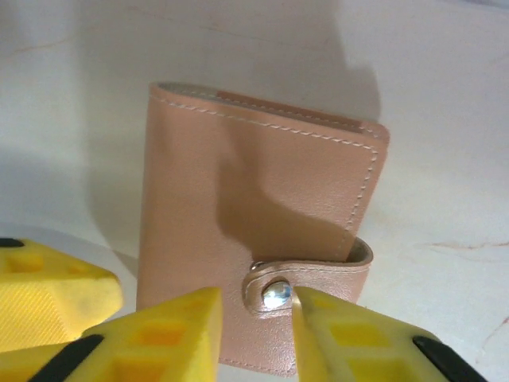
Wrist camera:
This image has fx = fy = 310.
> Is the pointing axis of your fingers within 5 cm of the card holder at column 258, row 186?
Yes.
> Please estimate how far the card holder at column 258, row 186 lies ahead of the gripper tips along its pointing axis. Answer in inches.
About 0.6 in along the axis.
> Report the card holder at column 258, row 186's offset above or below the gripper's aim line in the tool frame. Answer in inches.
Shift 1.2 in up.
